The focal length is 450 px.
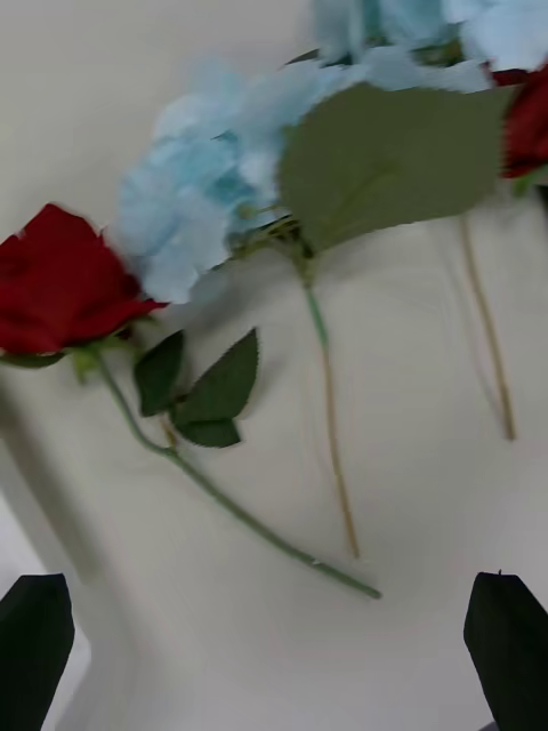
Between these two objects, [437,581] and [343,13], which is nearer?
[343,13]

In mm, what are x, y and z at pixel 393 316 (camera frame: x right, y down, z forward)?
(78, -31, 288)

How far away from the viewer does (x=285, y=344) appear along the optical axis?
11.01 inches

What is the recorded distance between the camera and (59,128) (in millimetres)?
256

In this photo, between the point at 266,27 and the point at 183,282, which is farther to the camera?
the point at 266,27

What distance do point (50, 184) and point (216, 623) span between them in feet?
0.939

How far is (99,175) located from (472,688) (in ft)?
1.374

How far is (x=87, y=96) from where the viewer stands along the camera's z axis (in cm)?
25.7

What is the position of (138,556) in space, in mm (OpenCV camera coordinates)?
(-82, 118, 275)

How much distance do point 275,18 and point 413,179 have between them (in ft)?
0.562

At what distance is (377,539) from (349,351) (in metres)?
0.126

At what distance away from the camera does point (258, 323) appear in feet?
0.908

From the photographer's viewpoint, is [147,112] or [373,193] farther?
[147,112]

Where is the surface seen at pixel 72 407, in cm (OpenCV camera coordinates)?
(-11.8, 2.5, 26.5)

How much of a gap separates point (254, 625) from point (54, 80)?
0.352 metres

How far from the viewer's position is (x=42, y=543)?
0.776 feet

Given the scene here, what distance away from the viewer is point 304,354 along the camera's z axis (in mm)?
281

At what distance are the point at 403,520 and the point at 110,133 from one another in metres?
0.303

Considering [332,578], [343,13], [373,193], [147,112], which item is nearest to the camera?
[373,193]

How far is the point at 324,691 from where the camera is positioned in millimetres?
296

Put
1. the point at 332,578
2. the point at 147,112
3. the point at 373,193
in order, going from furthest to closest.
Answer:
the point at 332,578, the point at 147,112, the point at 373,193

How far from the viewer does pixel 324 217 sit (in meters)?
0.209

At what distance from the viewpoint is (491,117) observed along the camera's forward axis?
0.149 m
